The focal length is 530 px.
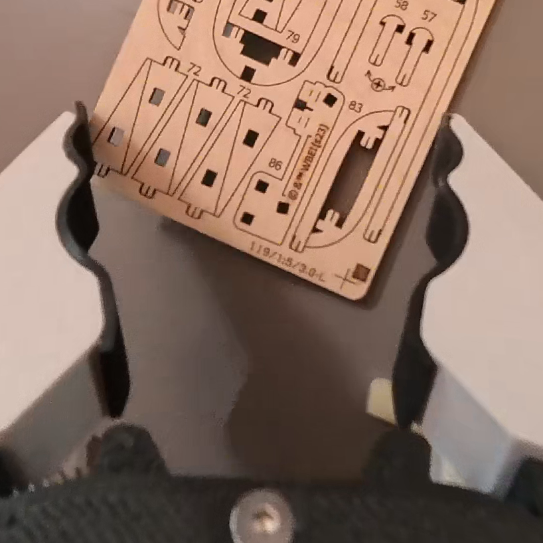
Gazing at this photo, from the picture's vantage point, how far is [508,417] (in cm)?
6.9

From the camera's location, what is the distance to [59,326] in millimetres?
76

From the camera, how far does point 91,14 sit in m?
0.166

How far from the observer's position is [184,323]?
17.3cm

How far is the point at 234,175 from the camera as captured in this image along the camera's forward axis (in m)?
0.147

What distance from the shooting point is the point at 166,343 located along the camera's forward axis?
17.5cm

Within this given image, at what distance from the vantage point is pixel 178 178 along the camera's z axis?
147 mm

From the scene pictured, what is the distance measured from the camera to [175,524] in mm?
56
